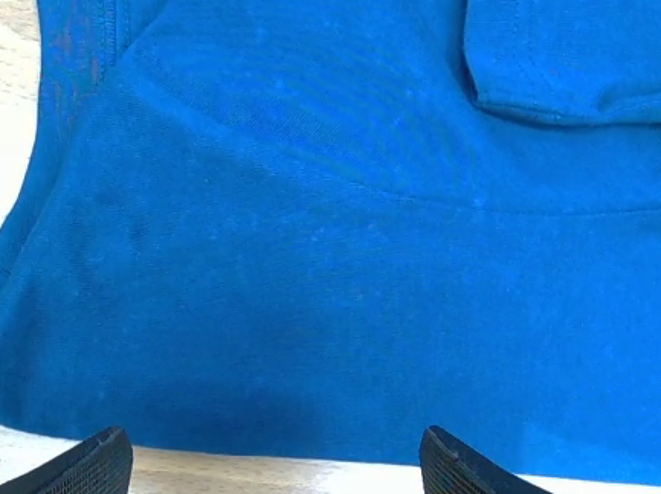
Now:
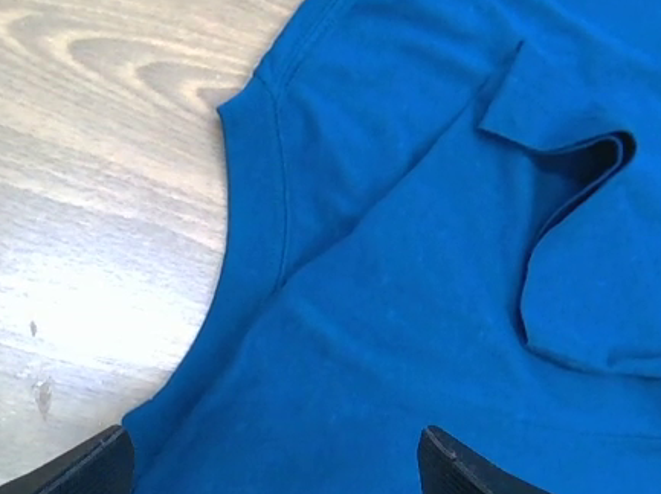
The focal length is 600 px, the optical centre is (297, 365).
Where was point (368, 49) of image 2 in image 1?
out of view
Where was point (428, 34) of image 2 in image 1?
out of view
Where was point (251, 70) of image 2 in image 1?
out of view
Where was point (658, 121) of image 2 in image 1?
out of view
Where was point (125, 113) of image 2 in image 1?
out of view
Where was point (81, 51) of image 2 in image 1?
out of view
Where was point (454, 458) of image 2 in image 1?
on the gripper
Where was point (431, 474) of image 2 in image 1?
on the gripper
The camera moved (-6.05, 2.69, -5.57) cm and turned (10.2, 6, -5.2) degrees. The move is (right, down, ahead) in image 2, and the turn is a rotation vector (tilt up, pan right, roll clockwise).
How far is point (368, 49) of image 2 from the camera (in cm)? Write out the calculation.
Same point in image 1: out of view, so can't triangulate
Estimated depth: about 24.7 cm
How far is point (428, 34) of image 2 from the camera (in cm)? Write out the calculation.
Same point in image 1: out of view, so can't triangulate
Estimated depth: about 25.3 cm
